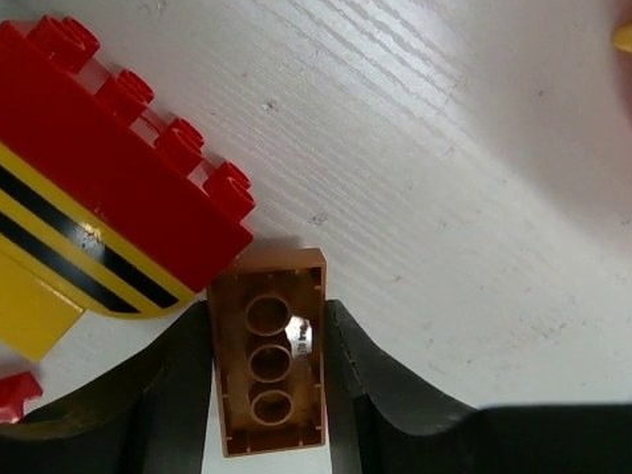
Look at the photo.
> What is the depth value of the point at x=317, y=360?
0.149 m
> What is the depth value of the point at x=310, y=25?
0.132 m
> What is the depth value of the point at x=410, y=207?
0.156 m
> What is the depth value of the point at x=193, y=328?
0.119 m
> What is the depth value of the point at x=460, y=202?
0.159 m
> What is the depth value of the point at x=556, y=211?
0.166 m
